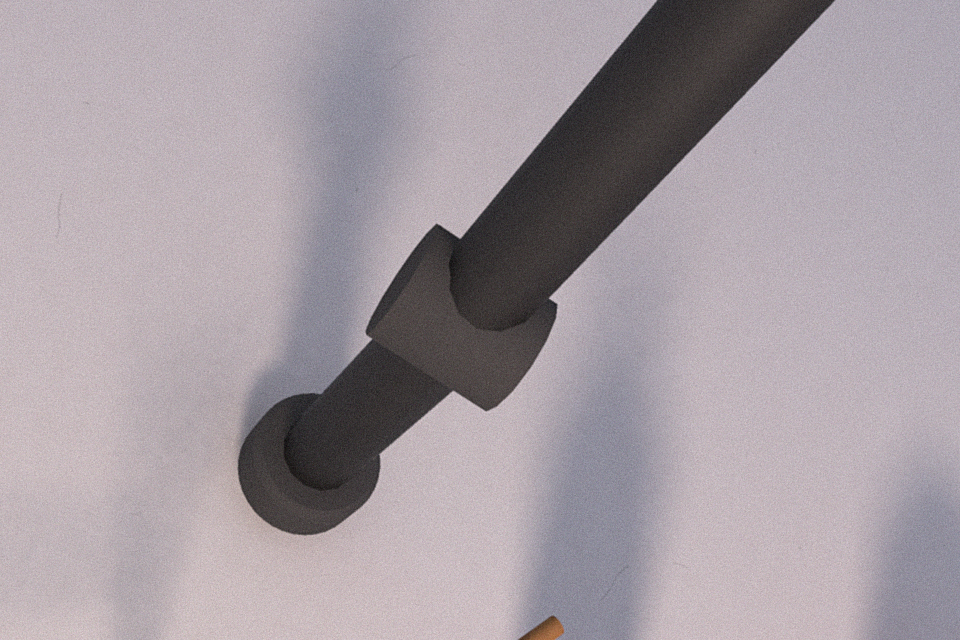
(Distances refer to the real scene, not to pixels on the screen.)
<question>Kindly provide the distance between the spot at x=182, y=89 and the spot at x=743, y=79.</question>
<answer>43.5 cm</answer>
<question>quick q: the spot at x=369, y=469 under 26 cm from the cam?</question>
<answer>No</answer>
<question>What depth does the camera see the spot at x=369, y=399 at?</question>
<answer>48.3 cm</answer>
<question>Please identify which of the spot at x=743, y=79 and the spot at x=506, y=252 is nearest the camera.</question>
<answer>The spot at x=743, y=79</answer>
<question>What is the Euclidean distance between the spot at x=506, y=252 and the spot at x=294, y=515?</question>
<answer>22.8 cm</answer>
